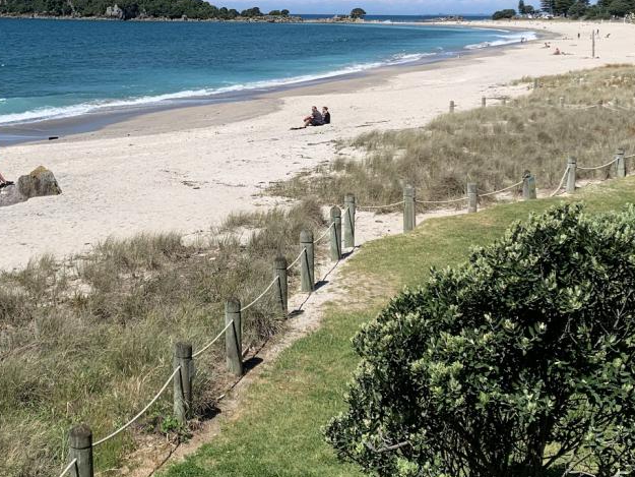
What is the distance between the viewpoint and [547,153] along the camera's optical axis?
821 inches

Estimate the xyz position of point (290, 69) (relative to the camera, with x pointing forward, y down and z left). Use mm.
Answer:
(68220, -15219, 2513)

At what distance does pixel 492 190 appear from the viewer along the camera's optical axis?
17999 mm

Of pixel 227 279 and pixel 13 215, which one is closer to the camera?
pixel 227 279

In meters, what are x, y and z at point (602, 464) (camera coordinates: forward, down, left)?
(4.58, 1.30, -1.64)

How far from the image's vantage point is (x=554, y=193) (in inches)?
685

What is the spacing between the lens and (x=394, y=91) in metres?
45.3

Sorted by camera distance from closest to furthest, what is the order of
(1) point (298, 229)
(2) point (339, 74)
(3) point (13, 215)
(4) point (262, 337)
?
(4) point (262, 337)
(1) point (298, 229)
(3) point (13, 215)
(2) point (339, 74)

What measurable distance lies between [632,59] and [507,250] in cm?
6090

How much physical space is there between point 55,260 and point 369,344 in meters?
10.2

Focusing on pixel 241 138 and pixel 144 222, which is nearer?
pixel 144 222

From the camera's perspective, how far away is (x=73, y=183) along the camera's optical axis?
827 inches

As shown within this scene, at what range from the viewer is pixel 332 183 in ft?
61.0

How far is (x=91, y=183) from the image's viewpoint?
21027 mm

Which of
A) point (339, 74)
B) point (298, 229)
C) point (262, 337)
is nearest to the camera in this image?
point (262, 337)

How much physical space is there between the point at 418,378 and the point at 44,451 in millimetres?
3962

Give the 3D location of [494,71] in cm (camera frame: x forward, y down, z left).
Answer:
(5609, -1221, -1285)

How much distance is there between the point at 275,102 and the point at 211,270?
31.0 m

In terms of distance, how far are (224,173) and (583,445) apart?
18.4 metres

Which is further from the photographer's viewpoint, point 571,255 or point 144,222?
point 144,222

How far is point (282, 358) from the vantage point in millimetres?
9559

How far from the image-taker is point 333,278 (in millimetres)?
12422

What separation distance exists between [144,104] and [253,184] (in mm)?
25323
